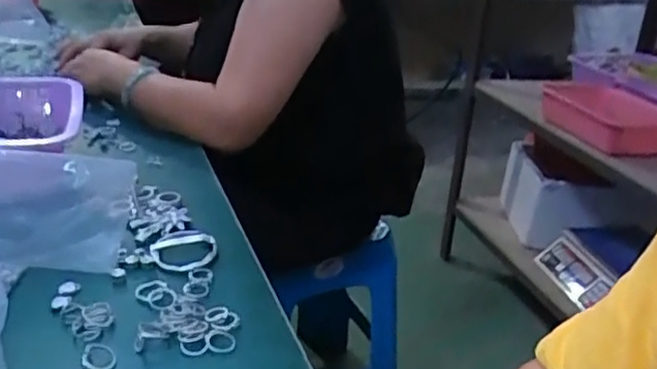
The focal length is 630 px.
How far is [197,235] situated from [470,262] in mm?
1373

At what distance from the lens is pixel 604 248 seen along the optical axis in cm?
138.0

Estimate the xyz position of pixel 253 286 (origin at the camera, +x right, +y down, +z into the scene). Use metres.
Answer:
(-0.064, 0.088, 0.547)

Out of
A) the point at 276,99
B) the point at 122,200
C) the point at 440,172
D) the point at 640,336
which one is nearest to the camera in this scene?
the point at 640,336

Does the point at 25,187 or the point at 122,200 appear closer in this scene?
the point at 25,187

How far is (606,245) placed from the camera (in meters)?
1.378

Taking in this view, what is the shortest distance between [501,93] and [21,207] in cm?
112.1

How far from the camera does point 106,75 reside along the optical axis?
839 millimetres

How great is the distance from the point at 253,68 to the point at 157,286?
0.371 meters

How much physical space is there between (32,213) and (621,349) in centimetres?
50.6

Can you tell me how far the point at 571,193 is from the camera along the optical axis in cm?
144.9

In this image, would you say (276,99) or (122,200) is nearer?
(122,200)

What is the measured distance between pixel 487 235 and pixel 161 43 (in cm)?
95.0

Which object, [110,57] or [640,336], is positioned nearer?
[640,336]

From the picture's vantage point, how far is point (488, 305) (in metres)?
1.690

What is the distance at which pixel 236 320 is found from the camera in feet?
1.638

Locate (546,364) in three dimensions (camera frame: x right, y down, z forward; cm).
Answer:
(11.8, 9.7, 34.1)

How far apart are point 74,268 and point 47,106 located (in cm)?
33.5

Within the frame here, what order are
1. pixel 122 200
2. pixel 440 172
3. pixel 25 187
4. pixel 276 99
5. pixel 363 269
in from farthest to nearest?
pixel 440 172, pixel 363 269, pixel 276 99, pixel 122 200, pixel 25 187

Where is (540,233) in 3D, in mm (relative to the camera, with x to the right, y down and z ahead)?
(496, 113, 1476)

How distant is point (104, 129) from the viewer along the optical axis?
31.82 inches

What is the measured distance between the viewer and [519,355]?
1.660m

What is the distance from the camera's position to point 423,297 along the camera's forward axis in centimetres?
180.5
